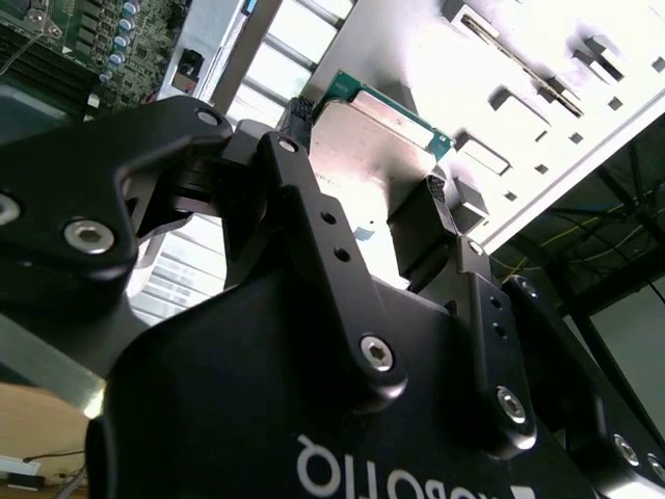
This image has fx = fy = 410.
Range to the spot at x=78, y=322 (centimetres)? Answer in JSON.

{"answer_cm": 6.2}

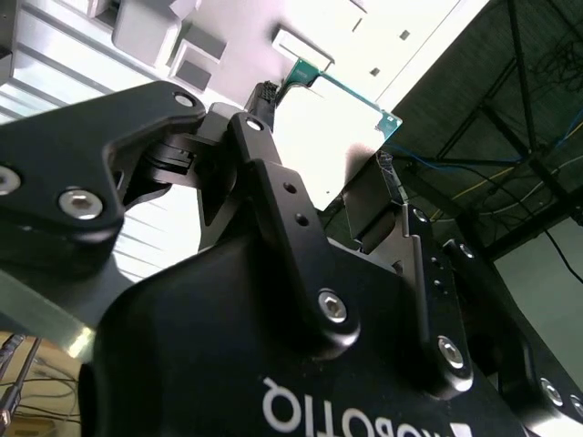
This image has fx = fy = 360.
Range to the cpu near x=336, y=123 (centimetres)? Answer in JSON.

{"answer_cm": 14.8}

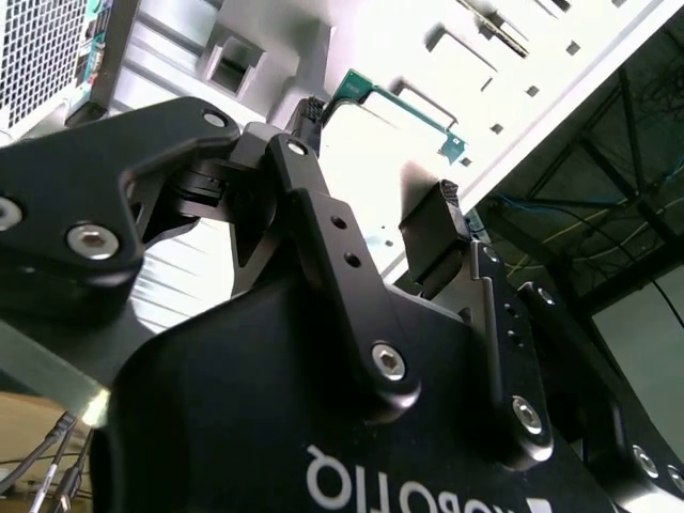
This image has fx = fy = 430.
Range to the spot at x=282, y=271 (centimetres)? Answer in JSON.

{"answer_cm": 9.5}

